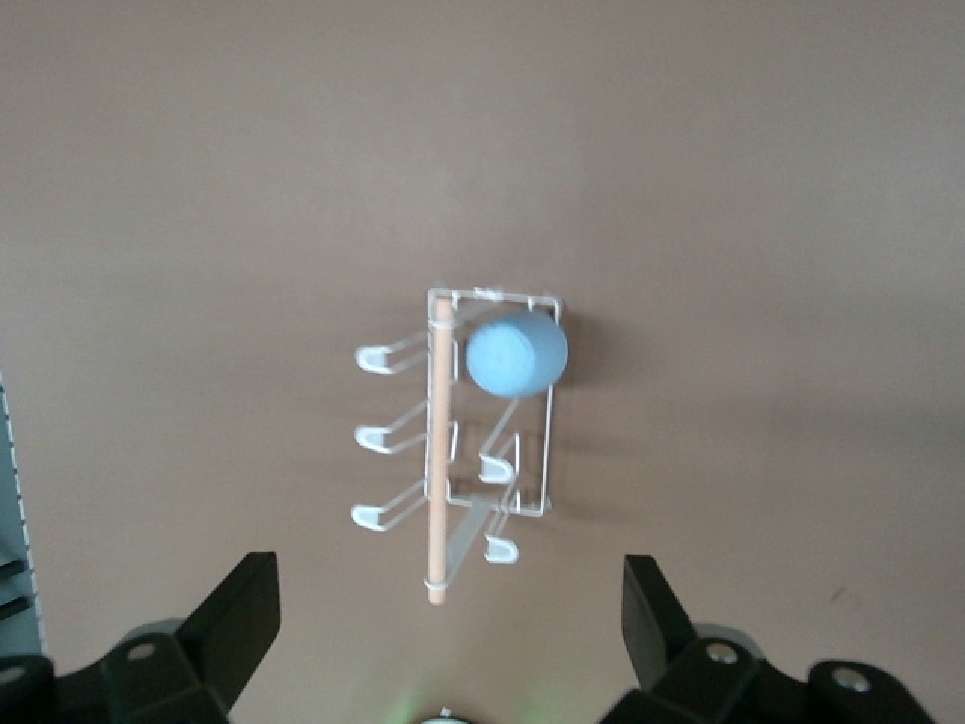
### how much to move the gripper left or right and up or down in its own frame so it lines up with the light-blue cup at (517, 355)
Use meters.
0.032 meters right / 0.048 meters up

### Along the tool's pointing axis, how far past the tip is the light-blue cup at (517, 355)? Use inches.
10.8 inches

